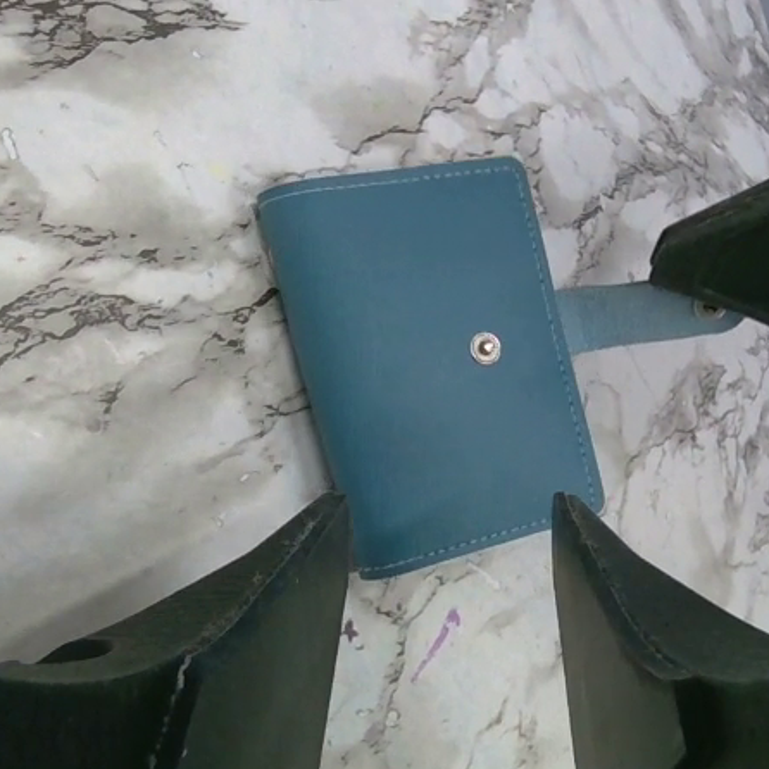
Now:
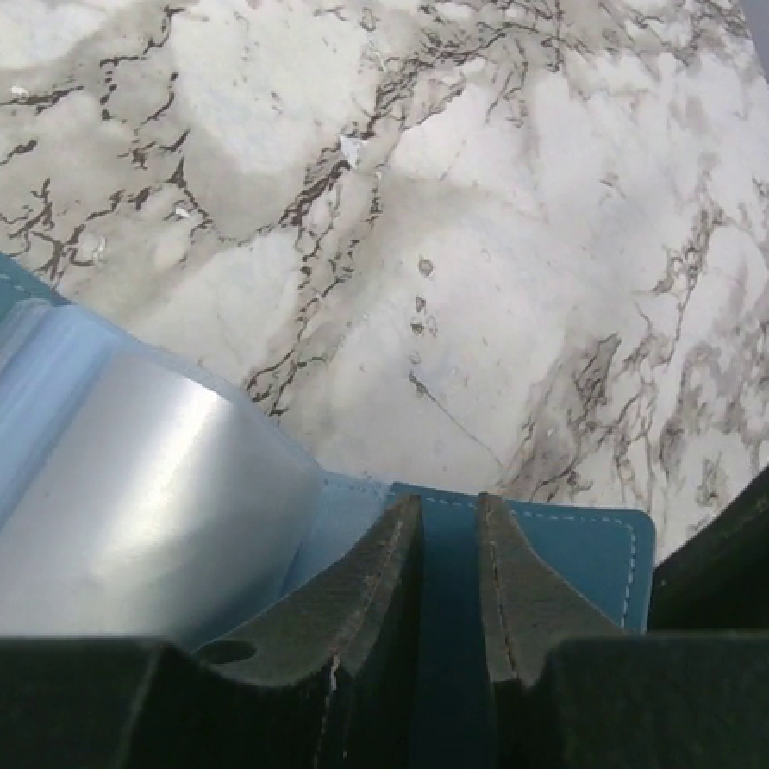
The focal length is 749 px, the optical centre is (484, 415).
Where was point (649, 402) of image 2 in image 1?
[739, 418]
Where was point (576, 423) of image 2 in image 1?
[698, 406]
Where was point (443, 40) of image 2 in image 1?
[648, 160]
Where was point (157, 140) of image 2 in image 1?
[531, 166]
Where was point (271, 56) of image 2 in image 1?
[576, 143]
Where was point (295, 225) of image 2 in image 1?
[578, 228]
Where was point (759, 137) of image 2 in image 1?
out of view
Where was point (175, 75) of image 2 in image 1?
[540, 139]
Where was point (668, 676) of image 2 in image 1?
on the gripper
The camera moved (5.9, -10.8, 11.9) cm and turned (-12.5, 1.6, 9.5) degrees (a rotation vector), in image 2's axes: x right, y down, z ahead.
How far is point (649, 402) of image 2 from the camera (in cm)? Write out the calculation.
Same point in image 1: (739, 418)
Lens distortion: small
Corrected for the turn = (739, 418) rotated by (12.5, -1.6, -9.5) degrees = (706, 212)
Disparity in y = 212 - 402 = -190 px
Pixels from centre = 212 - 415 = -203 px
Depth = (focal length * move down - pixels from centre * move ahead) / disparity = (749 * (-10.8) - (-203) * 11.9) / (-190) = (-8089.2 - (-2415.7)) / (-190) = -5673.5 / (-190) = 29.9 cm
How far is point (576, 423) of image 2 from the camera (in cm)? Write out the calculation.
Same point in image 1: (698, 406)
Lens distortion: small
Corrected for the turn = (698, 406) rotated by (12.5, -1.6, -9.5) degrees = (664, 206)
Disparity in y = 206 - 423 = -217 px
Pixels from centre = 206 - 415 = -209 px
Depth = (focal length * move down - pixels from centre * move ahead) / disparity = (749 * (-10.8) - (-209) * 11.9) / (-217) = (-8089.2 - (-2487.1)) / (-217) = -5602.1 / (-217) = 25.8 cm
